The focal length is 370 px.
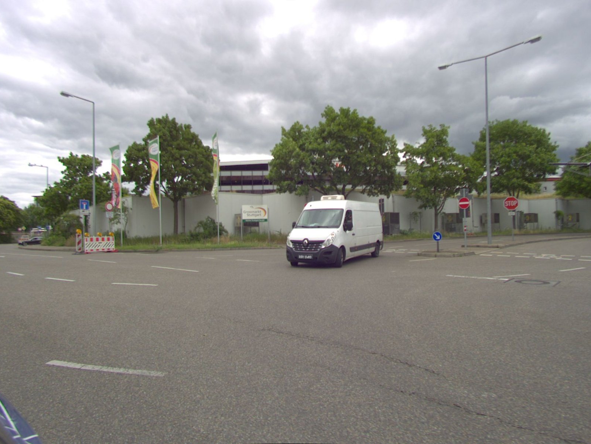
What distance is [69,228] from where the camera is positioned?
4592 centimetres

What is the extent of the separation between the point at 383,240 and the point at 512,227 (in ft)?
119

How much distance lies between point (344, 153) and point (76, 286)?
2102 centimetres

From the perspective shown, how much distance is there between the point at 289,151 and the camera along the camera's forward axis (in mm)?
27487

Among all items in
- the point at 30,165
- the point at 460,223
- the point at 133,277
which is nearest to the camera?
the point at 133,277

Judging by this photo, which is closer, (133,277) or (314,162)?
(133,277)

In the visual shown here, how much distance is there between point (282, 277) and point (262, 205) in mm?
19657

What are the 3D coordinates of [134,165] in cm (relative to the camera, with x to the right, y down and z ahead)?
(-1400, -471, 3186)

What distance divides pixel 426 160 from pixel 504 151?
36.0 ft

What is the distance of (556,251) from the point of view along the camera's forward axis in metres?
17.4

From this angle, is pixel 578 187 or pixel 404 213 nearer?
pixel 404 213

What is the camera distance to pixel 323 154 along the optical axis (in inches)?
1144

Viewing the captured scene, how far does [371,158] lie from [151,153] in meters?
18.9

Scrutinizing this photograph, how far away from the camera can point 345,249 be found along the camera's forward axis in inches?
514

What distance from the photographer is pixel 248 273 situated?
1118 centimetres

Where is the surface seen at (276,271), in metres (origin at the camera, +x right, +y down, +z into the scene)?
(-0.61, 1.50, 11.47)

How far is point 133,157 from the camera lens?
29.9 meters

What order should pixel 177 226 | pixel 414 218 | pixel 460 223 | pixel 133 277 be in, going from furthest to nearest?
pixel 460 223 > pixel 414 218 > pixel 177 226 > pixel 133 277

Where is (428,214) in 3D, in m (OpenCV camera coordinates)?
(14.74, -0.78, 40.94)

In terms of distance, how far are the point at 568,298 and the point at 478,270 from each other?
431 centimetres

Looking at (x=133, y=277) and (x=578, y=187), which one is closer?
(x=133, y=277)

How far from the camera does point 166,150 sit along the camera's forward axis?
32801 millimetres

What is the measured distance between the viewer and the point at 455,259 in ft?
46.5
